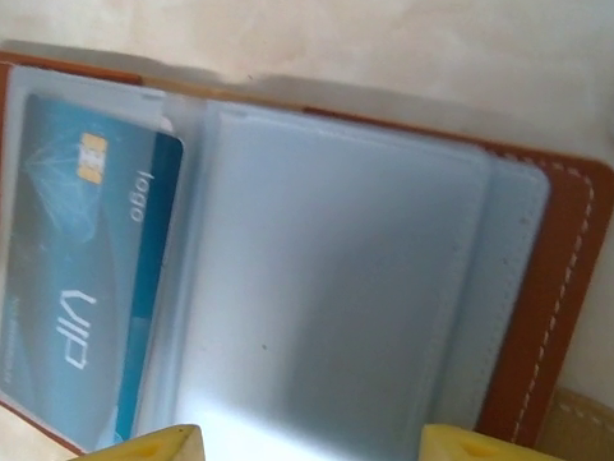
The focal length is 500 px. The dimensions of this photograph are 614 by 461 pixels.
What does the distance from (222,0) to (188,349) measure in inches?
3.09

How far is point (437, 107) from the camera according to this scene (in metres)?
0.096

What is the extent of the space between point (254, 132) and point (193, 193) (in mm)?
20

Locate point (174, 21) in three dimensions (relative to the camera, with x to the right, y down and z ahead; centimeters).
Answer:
(-3.1, -4.9, 12.0)

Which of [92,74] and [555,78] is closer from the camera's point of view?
[555,78]

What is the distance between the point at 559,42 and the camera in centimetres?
8.7

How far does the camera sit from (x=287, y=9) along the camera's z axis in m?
0.108

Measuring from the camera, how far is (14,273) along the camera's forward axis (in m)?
0.137

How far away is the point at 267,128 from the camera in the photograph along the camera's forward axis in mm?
102

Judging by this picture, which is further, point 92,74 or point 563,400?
point 92,74

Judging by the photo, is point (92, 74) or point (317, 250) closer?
point (317, 250)

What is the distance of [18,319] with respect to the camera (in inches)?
5.44

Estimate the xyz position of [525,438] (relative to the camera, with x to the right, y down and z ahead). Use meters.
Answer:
(0.041, 0.039, 0.091)

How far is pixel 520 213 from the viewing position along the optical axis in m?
0.087

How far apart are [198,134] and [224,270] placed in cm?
3.0

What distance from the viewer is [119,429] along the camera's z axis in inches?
4.89

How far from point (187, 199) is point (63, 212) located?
3.8 centimetres

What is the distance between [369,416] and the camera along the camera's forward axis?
0.318 feet

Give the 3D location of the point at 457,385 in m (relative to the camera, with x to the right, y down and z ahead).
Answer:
(0.028, 0.028, 0.091)

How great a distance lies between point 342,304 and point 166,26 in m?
0.078
